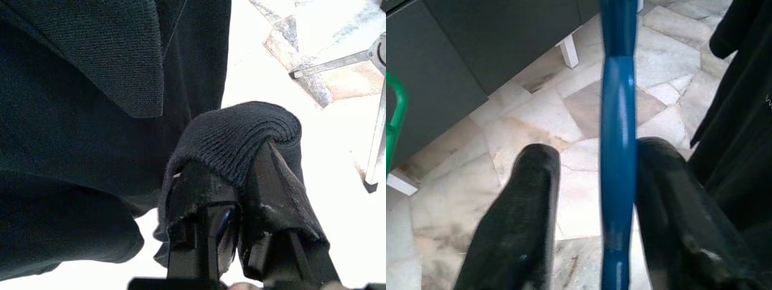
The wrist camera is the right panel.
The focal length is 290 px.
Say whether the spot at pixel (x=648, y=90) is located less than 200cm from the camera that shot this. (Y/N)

Y.

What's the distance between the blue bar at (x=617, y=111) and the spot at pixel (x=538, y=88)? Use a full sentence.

The real-world distance between the blue bar at (x=617, y=111) and the spot at pixel (x=538, y=88) is approximately 105.0cm.

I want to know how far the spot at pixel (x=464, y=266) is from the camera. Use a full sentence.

The image puts the spot at pixel (x=464, y=266) at a depth of 6.2cm.

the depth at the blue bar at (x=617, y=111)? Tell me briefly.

The camera depth at the blue bar at (x=617, y=111) is 8.0cm.

